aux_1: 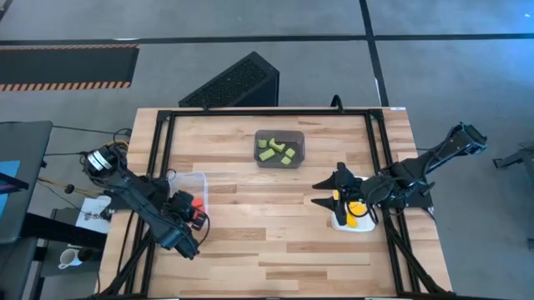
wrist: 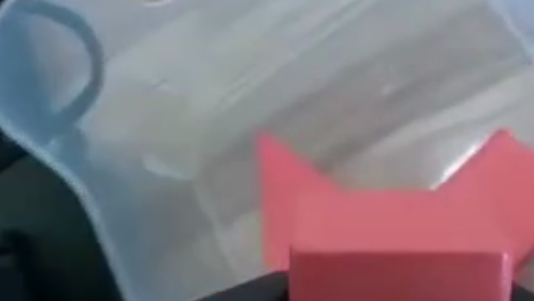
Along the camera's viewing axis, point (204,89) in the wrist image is 0.23 metres out.
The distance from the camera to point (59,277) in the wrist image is 0.20 metres.
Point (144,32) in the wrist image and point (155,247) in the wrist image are 0.08 metres apart.
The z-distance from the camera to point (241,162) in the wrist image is 0.21 metres.
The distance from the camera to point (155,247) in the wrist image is 0.22 metres.
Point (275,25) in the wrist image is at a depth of 0.22 metres.
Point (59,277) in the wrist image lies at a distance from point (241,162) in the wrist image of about 0.07 metres.
